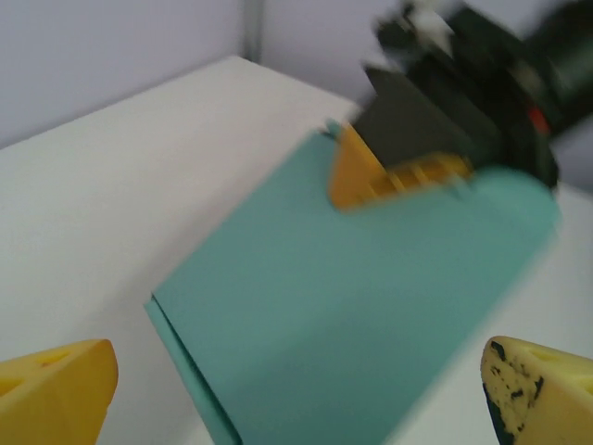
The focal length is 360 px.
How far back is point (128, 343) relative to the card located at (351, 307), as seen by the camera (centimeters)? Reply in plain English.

It's 13.3 cm farther away.

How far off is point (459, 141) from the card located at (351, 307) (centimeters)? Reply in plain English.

approx 8.6 cm

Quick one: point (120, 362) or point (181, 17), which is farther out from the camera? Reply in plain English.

That would be point (181, 17).

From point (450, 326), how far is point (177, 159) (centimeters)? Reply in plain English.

Looks like 41.8 cm.

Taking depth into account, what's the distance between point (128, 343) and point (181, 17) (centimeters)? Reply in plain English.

Estimated: 52.4 cm.

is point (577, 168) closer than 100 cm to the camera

yes

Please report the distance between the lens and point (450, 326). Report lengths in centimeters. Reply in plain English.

Roughly 15.0 cm from the viewpoint.

